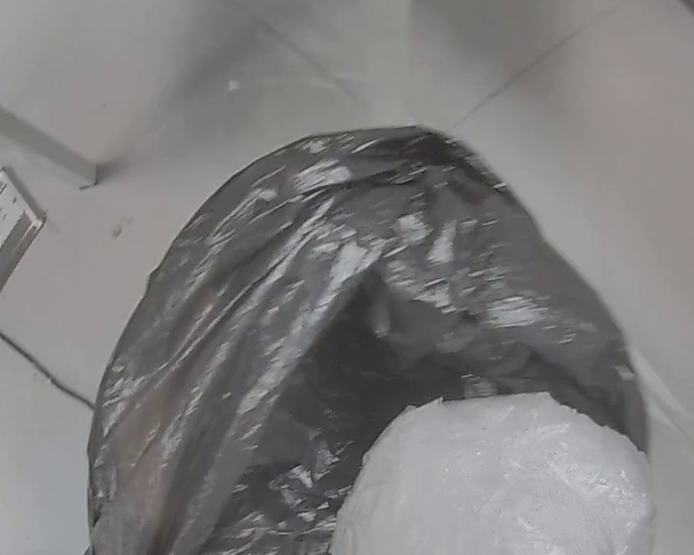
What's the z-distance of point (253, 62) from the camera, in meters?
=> 0.489 meters
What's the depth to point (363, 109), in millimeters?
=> 466 millimeters
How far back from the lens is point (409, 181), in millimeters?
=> 173 millimeters
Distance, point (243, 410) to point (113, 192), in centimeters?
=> 42.9 centimeters
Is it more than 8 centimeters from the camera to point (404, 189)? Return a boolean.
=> True
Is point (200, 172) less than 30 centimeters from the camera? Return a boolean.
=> False
